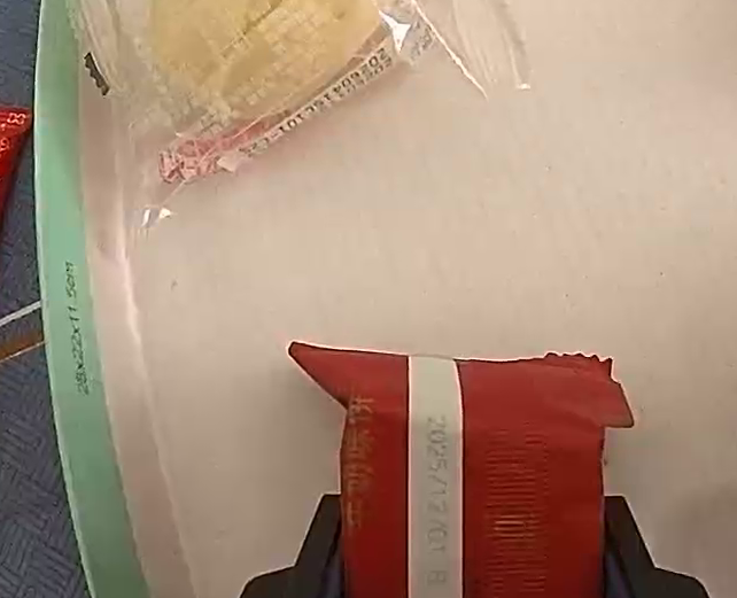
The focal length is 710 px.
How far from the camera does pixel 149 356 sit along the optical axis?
0.472 feet

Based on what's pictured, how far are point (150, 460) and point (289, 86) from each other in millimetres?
77

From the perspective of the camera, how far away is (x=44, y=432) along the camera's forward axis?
144 millimetres

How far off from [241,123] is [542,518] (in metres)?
0.091

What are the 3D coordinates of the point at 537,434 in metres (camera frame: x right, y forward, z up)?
(0.025, 0.100, -0.020)

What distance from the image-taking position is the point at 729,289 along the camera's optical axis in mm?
132

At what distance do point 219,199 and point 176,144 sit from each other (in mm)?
16

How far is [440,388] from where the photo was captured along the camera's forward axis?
0.107 metres

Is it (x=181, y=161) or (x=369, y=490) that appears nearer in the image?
(x=369, y=490)

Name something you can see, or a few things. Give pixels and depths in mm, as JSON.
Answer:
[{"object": "snack pack", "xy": [474, 560], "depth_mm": 97}, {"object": "tray", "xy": [48, 188], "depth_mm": 129}]

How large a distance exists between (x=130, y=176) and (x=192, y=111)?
0.031m

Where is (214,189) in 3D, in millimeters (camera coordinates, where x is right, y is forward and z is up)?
(-35, 154, 24)

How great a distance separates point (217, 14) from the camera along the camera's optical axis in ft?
0.397

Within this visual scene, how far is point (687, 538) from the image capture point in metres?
0.119

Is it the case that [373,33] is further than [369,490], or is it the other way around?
[373,33]

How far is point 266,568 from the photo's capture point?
128 millimetres

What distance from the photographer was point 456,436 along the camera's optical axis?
0.102m
